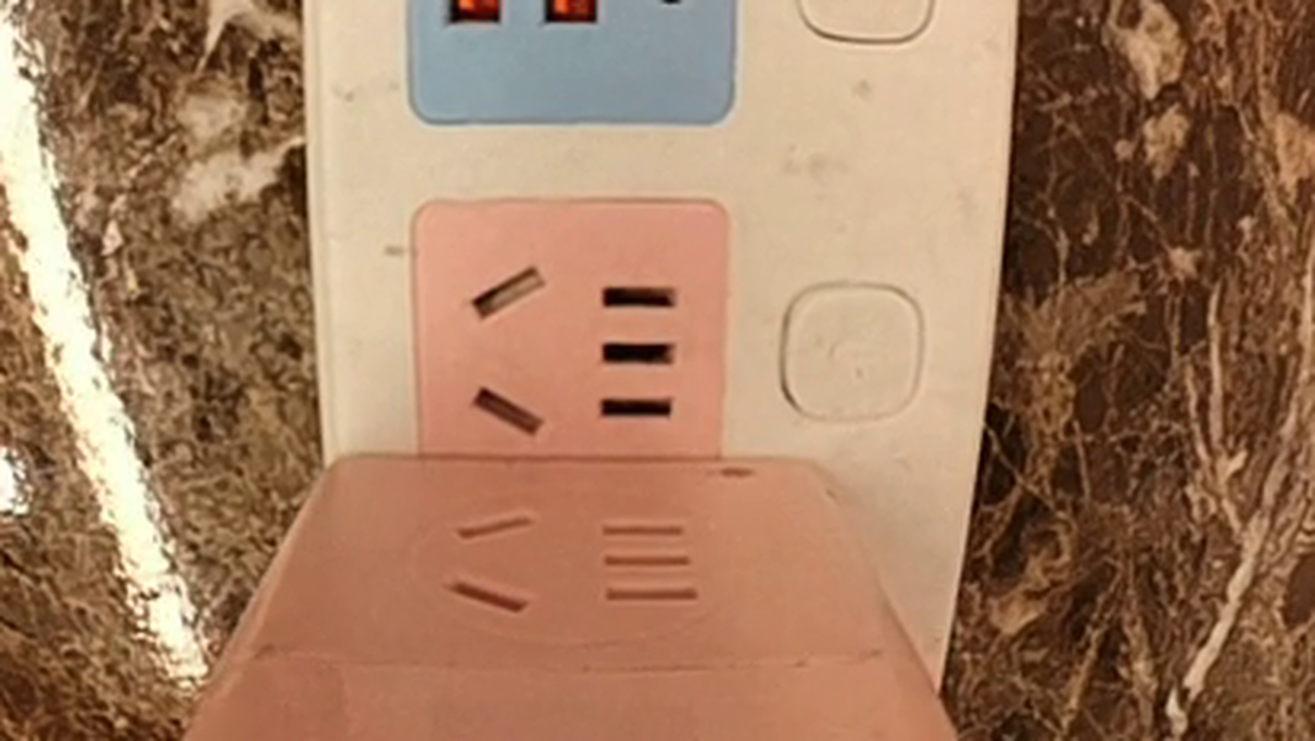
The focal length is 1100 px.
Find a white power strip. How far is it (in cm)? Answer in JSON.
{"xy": [796, 68], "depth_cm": 10.9}
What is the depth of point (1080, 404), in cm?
15.9
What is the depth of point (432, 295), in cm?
11.5
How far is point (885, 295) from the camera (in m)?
0.116
